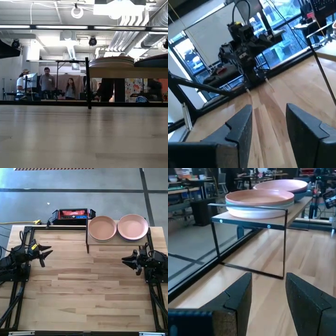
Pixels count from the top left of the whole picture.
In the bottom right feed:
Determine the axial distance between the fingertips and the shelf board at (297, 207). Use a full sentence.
Only counting the approach direction, the shelf board at (297, 207) is forward of the fingertip plane by 38.2 cm.
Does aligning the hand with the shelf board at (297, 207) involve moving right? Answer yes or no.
Yes.
